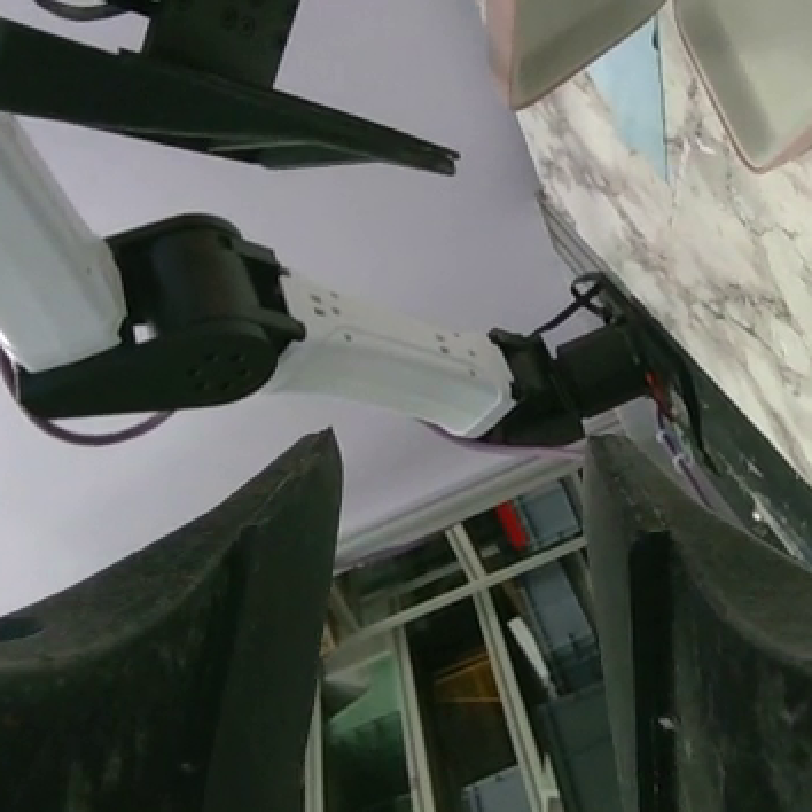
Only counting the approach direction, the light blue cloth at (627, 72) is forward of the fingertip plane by 30.5 cm.
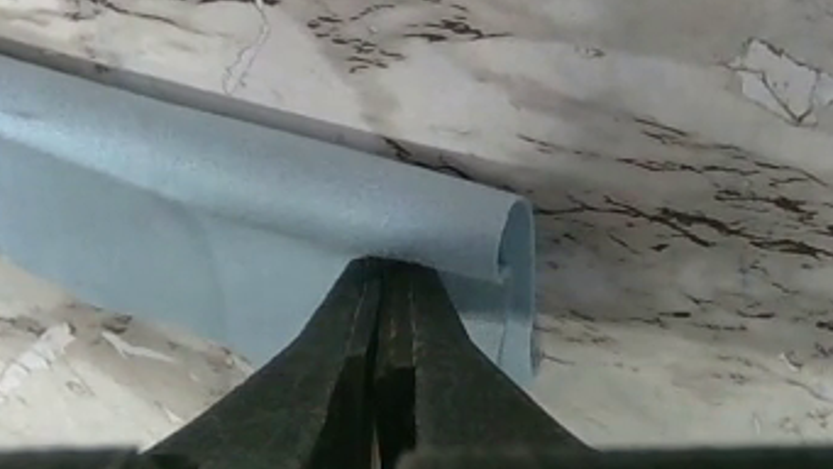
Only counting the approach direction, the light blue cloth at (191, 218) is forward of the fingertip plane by 1.3 cm.
